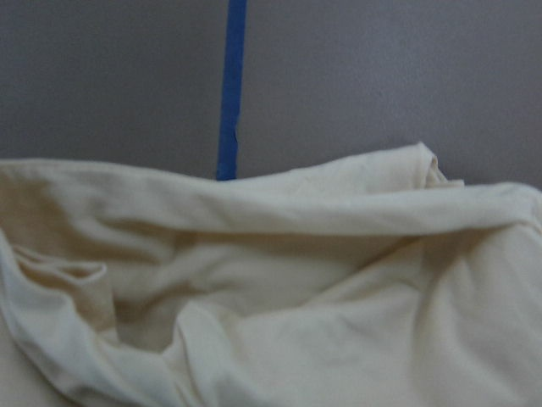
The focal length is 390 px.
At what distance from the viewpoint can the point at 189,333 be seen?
179 millimetres

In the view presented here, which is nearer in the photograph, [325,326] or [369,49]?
[325,326]

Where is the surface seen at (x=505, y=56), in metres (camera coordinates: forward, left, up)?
(0.210, -0.125, 0.078)

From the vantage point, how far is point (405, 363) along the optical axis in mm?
185

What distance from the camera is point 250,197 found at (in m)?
0.17

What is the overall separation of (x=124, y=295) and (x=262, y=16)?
0.539 ft

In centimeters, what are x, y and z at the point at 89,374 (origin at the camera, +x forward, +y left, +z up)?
(16.5, 7.7, -7.3)

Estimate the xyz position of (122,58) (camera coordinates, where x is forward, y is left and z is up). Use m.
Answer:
(0.211, 0.081, 0.078)

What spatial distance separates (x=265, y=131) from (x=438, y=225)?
94mm

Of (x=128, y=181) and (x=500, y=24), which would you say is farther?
(x=500, y=24)

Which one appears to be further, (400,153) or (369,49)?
(369,49)

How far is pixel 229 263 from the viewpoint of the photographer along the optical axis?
0.19 metres

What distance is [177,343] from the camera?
178 mm

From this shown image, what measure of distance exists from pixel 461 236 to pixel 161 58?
17.9 cm

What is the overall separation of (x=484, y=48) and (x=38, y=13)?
0.808 feet

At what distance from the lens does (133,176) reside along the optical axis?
17.7 centimetres

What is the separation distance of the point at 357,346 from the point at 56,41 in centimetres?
22.4

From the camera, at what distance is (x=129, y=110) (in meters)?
0.20

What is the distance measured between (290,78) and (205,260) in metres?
0.10

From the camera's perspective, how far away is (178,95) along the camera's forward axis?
0.676 feet

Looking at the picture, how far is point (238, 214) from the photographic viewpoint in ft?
0.58
